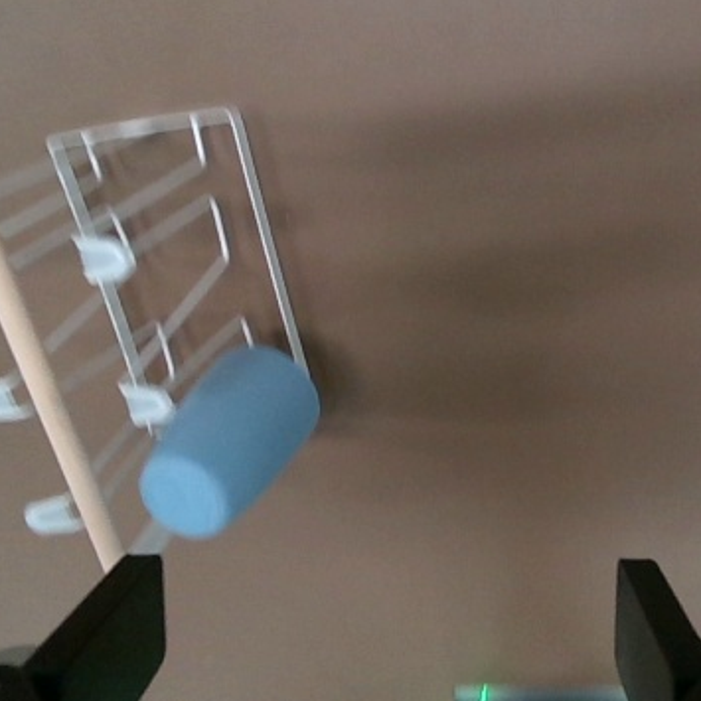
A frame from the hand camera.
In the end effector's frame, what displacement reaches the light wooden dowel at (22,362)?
left: 192 millimeters / up: 5 millimeters / forward: 202 millimeters

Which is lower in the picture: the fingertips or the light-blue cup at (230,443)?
the fingertips

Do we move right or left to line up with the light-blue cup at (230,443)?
left

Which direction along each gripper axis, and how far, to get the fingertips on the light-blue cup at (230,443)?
left: 108 millimeters / down: 50 millimeters / forward: 255 millimeters

